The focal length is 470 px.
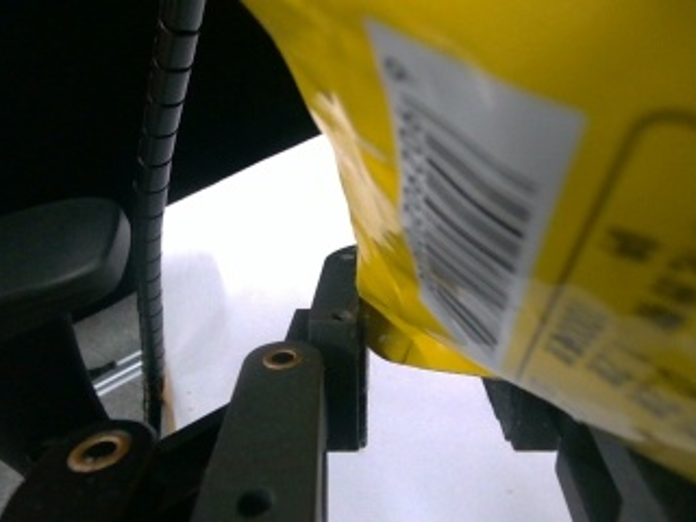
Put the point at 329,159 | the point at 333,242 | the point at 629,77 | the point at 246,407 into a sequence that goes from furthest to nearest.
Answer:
the point at 329,159 > the point at 333,242 > the point at 246,407 > the point at 629,77

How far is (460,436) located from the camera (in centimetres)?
18.9

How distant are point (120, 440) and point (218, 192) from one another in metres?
0.34

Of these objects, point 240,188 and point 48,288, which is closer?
point 48,288

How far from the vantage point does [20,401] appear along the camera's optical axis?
0.904 feet

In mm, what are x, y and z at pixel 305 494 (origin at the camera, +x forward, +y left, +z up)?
(52, 4, -25)

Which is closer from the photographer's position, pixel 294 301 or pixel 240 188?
pixel 294 301

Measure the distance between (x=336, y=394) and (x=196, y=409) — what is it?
0.588ft

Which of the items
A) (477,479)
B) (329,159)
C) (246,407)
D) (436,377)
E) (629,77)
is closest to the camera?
(629,77)

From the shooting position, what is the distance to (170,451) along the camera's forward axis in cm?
6.8

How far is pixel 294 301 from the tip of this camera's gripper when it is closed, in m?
0.17

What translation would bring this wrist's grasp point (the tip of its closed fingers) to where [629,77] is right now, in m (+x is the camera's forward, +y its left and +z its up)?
(-0.079, -0.002, 0.019)

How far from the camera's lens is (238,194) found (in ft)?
1.22

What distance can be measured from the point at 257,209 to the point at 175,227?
6.8 centimetres

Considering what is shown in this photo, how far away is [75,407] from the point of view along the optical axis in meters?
0.30

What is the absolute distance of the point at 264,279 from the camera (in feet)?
0.96

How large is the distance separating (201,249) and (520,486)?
0.823 feet

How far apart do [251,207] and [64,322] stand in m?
0.14

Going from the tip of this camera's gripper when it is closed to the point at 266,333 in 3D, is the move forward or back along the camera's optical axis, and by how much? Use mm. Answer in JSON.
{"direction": "forward", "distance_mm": 150}

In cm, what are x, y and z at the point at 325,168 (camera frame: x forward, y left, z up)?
(36.1, 1.6, 7.0)

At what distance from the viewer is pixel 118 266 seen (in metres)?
0.25

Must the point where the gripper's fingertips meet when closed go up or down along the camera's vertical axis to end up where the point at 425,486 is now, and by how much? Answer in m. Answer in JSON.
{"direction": "down", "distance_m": 0.081}

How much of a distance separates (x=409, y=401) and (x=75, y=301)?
166mm

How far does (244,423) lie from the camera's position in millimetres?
62

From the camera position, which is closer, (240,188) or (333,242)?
(333,242)

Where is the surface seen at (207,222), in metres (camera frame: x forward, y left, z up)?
(0.356, 0.102, 0.028)

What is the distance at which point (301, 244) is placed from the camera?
0.31 m
